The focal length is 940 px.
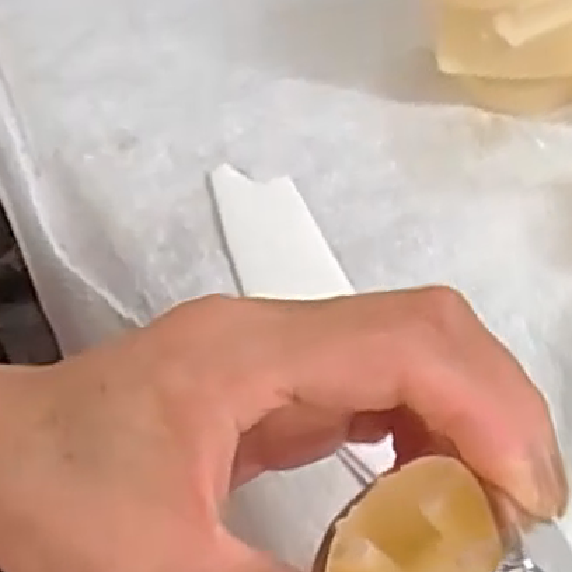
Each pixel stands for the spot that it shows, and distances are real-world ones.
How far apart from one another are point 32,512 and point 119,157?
0.187m

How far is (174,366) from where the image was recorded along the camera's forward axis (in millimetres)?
180

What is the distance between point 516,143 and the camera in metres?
0.340

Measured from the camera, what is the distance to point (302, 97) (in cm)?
35.9

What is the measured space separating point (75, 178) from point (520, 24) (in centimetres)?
16.8

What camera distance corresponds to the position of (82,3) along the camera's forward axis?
0.394m

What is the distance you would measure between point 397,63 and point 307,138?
0.046 meters

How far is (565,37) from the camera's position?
1.050 feet

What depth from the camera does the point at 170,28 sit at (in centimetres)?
38.5

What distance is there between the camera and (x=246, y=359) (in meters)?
0.179

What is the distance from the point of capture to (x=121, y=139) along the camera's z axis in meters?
0.354

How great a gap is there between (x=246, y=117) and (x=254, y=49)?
0.036 meters

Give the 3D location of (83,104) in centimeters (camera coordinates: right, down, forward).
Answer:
(-7.5, -6.7, 36.3)

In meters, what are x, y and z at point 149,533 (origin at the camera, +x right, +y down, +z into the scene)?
(-0.027, 0.050, 0.186)

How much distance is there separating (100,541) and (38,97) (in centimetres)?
22.4

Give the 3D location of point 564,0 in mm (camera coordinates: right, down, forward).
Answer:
(94, -95, 314)

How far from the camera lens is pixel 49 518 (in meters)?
0.189

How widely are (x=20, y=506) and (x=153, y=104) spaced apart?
20.4 cm
